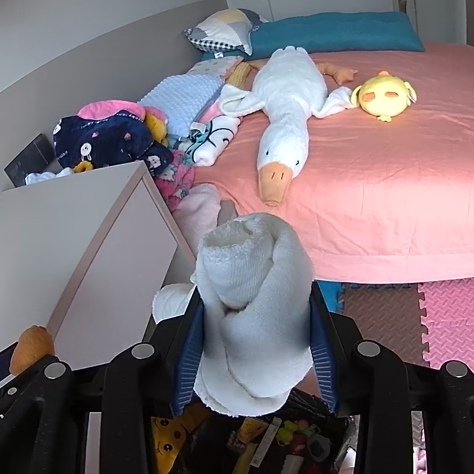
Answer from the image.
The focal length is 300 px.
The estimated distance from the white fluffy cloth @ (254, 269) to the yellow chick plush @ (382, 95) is 0.97 m.
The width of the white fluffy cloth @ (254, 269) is 0.04 m.
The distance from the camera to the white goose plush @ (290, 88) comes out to 0.92 m.
